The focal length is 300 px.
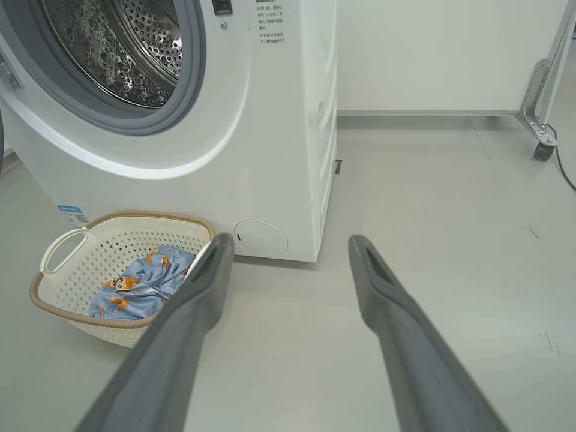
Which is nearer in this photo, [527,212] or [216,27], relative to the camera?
[216,27]

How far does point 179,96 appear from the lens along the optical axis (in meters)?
0.44

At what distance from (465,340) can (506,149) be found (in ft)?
2.35

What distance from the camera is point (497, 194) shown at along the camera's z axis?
76.2 centimetres

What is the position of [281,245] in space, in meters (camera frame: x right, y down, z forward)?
(-0.015, 0.057, 0.577)

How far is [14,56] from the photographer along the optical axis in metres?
0.45

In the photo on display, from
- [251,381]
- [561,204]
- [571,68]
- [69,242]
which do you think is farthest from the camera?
[571,68]

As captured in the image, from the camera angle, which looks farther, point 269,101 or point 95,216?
point 95,216

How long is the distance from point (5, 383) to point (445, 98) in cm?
129.7

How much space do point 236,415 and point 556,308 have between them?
0.58 meters

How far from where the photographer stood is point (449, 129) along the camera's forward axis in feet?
3.47

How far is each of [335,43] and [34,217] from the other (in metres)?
1.00

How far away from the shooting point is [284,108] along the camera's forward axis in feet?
1.33

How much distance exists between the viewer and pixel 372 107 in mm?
1006

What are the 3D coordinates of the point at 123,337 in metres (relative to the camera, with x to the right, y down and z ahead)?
(-0.266, 0.196, 0.451)

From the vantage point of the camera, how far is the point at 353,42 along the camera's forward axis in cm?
90.0

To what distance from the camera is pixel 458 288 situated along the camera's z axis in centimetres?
55.9

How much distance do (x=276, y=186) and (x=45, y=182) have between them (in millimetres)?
495

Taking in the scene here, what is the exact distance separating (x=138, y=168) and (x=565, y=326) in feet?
2.61

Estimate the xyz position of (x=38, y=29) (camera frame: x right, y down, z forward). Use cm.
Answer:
(-39.5, -29.6, 45.5)

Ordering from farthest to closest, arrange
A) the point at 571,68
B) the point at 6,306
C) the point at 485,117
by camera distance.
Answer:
1. the point at 571,68
2. the point at 485,117
3. the point at 6,306

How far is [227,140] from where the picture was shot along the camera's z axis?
1.487ft
